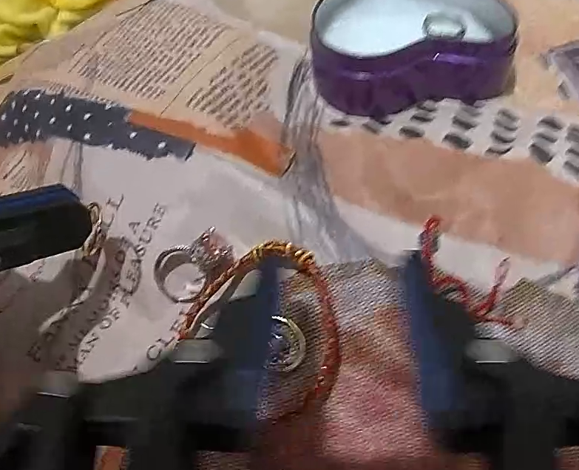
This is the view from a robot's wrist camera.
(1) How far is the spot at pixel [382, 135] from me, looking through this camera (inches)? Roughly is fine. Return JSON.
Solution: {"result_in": 7}
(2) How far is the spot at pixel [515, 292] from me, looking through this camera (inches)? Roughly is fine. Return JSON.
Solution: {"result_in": 6}
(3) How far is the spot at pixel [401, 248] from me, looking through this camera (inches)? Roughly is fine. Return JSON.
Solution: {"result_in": 6}
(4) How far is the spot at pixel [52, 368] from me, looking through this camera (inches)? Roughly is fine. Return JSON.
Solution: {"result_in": 6}
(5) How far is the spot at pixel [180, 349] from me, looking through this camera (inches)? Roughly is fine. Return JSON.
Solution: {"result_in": 4}
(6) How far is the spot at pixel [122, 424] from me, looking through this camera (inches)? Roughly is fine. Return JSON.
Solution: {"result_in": 3}
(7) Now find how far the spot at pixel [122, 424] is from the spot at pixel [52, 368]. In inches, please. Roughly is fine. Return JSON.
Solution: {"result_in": 4}
